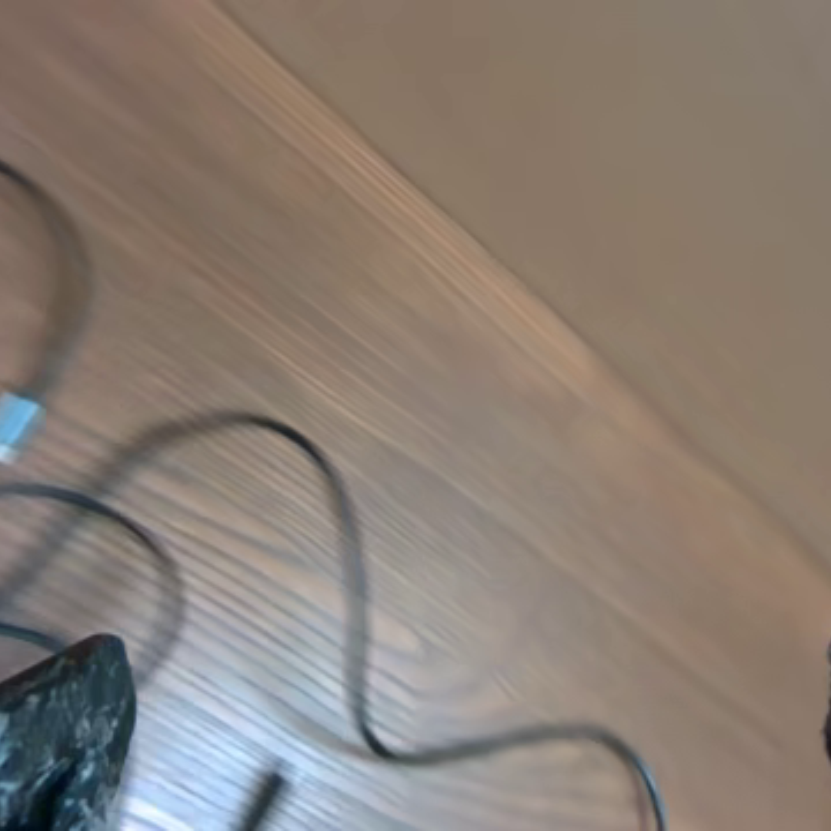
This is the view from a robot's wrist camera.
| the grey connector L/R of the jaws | left |
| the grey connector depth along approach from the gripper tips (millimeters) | 217 |
